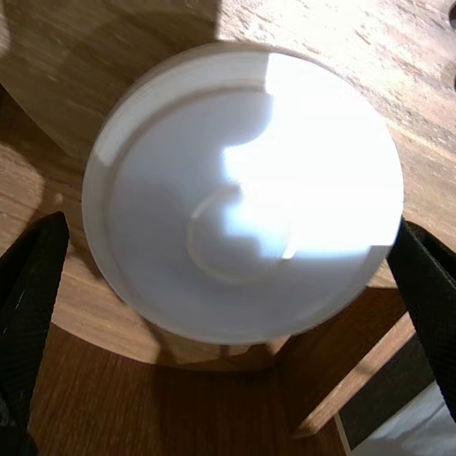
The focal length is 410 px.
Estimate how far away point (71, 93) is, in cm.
14.3
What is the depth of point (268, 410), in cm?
29.2
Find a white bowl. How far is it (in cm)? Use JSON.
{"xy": [243, 189], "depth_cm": 9.1}
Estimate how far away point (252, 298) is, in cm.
10.4
